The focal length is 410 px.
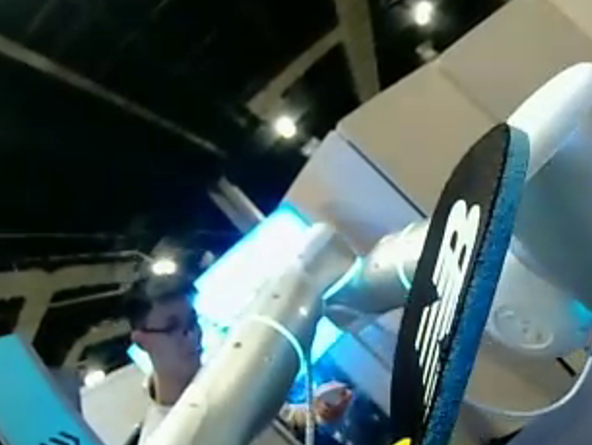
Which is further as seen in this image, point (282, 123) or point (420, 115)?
point (282, 123)

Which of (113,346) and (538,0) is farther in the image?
(113,346)

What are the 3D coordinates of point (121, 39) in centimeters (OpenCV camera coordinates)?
(-182.5, -178.4, 347.8)

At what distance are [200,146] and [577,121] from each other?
5.319 meters

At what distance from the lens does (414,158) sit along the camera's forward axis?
181.4cm

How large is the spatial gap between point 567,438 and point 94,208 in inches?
211.51

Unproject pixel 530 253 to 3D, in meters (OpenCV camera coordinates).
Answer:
(0.104, 0.012, 0.161)

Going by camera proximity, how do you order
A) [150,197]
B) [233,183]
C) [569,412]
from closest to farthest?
1. [569,412]
2. [150,197]
3. [233,183]

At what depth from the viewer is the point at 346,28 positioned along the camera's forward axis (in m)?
4.674

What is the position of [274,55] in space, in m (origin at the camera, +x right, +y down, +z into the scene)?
(-0.364, -1.969, 4.612)

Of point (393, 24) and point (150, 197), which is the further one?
point (150, 197)

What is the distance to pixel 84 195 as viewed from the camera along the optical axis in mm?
4618

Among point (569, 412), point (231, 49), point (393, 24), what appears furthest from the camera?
point (393, 24)

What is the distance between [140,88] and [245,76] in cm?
125.8

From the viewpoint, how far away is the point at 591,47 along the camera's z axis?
1714 millimetres

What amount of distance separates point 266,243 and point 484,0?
4.427 metres

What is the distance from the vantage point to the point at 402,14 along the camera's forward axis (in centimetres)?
474.8

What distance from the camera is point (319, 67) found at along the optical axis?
5.016 metres

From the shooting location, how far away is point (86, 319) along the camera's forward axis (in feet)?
18.973

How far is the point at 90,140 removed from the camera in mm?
4148

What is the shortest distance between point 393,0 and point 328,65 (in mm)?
1159

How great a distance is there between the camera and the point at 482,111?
189.1cm

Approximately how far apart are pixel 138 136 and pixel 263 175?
6.270 ft
